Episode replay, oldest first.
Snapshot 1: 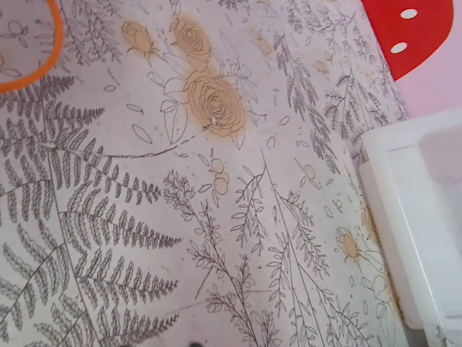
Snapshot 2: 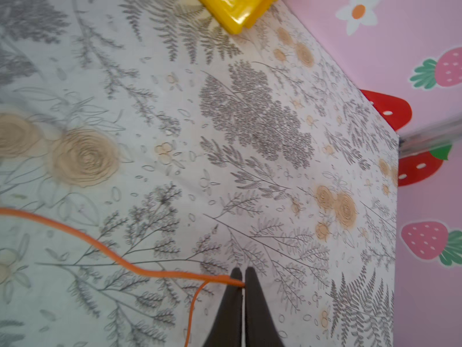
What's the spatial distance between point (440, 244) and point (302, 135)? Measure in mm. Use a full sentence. The estimated distance from point (302, 135) to point (440, 244) is 286 millimetres.
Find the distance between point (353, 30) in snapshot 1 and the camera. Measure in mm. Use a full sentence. The range from the camera to point (353, 30) in snapshot 1 is 374 millimetres.
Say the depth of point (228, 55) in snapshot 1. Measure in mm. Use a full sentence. The range from the camera to point (228, 55) in snapshot 1 is 240 millimetres.
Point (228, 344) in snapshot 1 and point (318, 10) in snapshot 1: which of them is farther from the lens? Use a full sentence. When point (228, 344) in snapshot 1 and point (318, 10) in snapshot 1 are compared by camera distance, the farther is point (318, 10) in snapshot 1.
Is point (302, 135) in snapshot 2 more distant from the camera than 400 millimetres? No.
